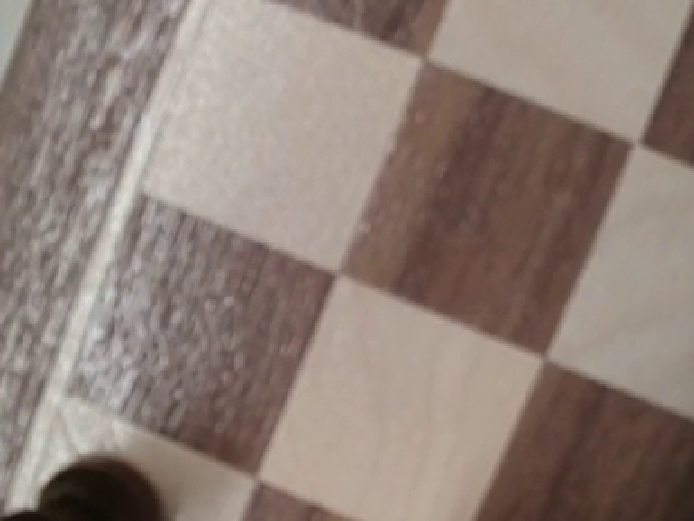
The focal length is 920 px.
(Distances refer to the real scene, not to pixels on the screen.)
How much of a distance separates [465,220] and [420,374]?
0.021m

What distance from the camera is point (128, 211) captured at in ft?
0.410

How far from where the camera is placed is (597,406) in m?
0.119

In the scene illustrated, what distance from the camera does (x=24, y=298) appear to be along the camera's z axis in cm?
12.7

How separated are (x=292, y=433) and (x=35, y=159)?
0.173ft

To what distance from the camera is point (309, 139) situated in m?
0.121

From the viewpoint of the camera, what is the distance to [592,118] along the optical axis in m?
0.117

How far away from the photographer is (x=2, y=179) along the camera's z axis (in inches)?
4.97

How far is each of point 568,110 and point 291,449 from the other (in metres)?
0.059

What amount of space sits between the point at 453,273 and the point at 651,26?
42 millimetres

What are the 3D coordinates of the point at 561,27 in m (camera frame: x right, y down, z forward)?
(0.028, -0.030, 0.117)

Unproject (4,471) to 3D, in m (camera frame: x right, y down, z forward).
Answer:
(-0.050, 0.031, 0.129)

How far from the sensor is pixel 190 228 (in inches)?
4.89

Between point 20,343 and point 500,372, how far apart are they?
6.8 cm

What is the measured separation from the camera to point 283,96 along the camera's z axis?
12.2cm

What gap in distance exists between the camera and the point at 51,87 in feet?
0.409

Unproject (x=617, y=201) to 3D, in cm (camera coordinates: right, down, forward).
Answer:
(3.5, -0.8, 11.8)

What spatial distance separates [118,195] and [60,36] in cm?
2.4
